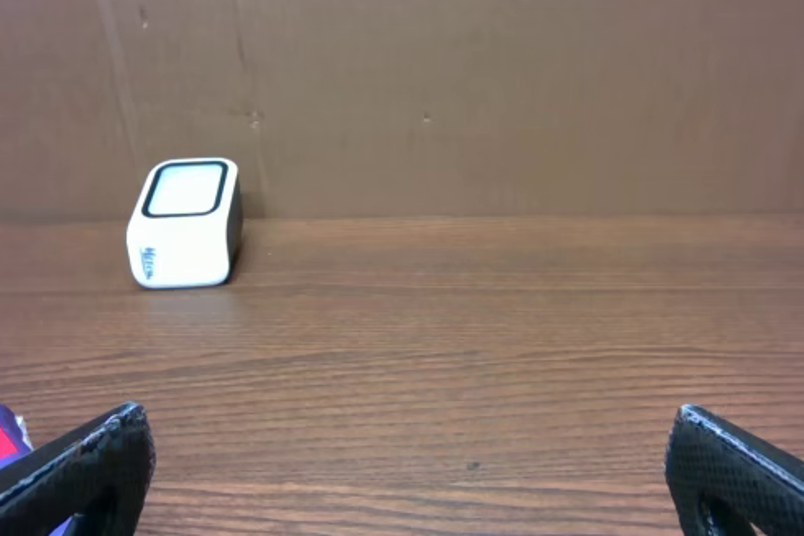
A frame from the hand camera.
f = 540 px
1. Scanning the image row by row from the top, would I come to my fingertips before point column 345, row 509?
Yes
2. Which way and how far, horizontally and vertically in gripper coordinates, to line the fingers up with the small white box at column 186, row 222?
Left by 0.203 meters, then down by 0.117 meters
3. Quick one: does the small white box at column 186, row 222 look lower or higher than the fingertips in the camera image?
Higher
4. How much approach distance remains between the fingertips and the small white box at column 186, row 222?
0.373 meters
